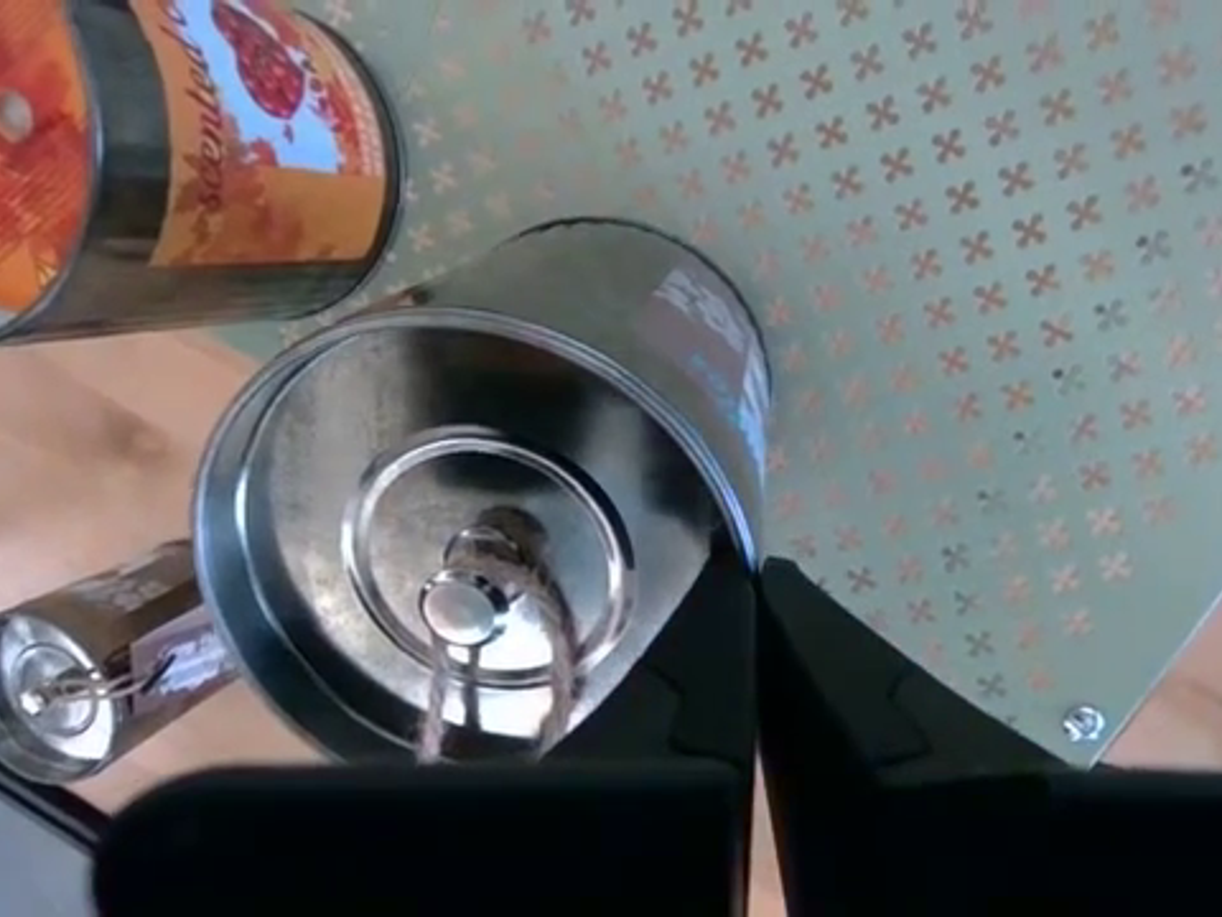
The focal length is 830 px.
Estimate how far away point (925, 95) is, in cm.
17.7
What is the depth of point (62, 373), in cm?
40.2
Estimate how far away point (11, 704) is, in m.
0.334
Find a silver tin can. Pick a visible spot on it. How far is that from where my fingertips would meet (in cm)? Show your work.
Where the fingertips would meet: at (758, 594), depth: about 10.9 cm
Silver tin can: at (90, 663), depth: about 31.9 cm
Forward = object depth - fingertip depth = 31.9 - 10.9 = 21.0 cm
Right of the fingertips: about -24.0 cm
Down from the fingertips: about 6.3 cm
Straight-line distance = sqrt(forward^2 + right^2 + down^2) = sqrt(21.0^2 + (-24.0)^2 + 6.3^2) = 32.5 cm
